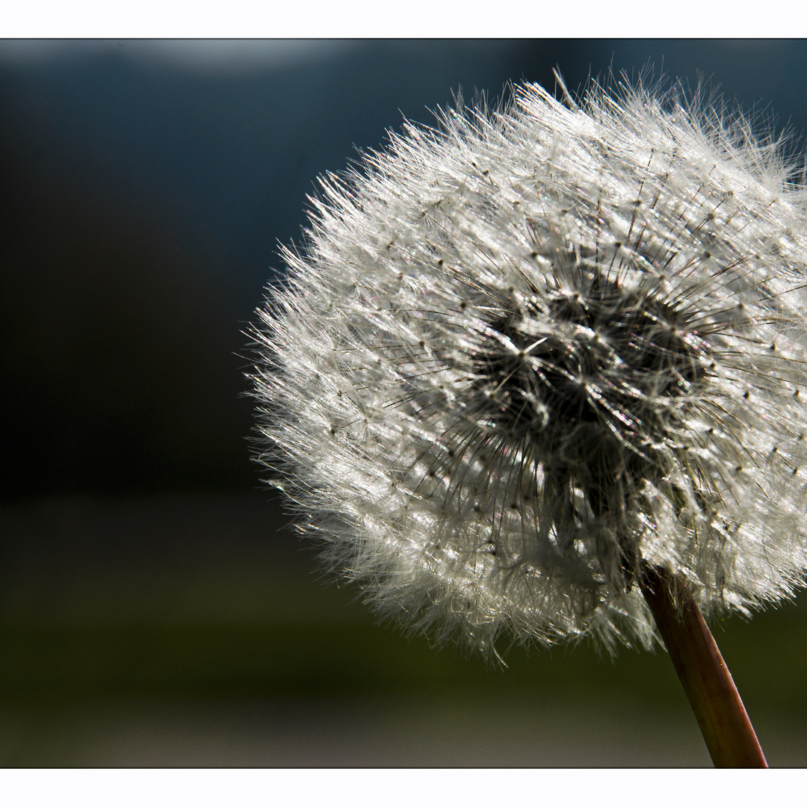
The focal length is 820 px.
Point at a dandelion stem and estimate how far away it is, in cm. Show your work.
Location: (704, 673)
Edges: (654, 568), (746, 767)
Span in pixels = sqrt((746 - 654)^2 + (767 - 568)^2) = 219 px
Physical span ≈ 1.4 cm
Depth = focal length * physical span / span in pixels = 820 * 1.4 / 219 = 5.2 cm
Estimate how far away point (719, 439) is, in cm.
5.4
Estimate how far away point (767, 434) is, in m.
0.055
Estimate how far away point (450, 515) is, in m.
0.056
